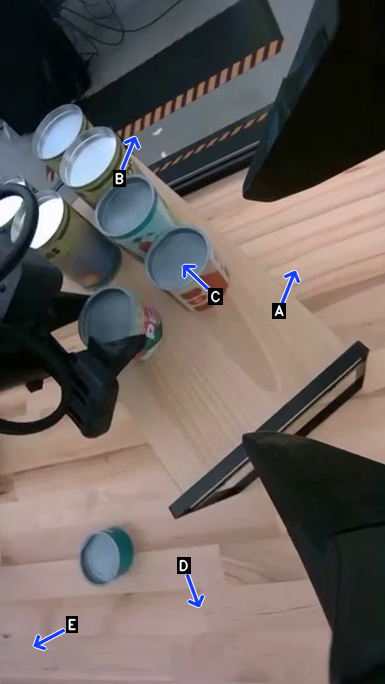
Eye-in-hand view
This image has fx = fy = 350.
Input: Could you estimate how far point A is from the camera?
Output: Depth: 48.5 centimeters.
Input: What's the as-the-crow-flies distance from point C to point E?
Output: Roughly 57.0 centimeters in a straight line.
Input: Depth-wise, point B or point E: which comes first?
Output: Point E is closer to the camera.
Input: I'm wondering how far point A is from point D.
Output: Best guess: 44.4 centimeters.
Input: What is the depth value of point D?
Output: 42.1 centimeters, roughly.
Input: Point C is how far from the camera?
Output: I'd say 31.6 centimeters.
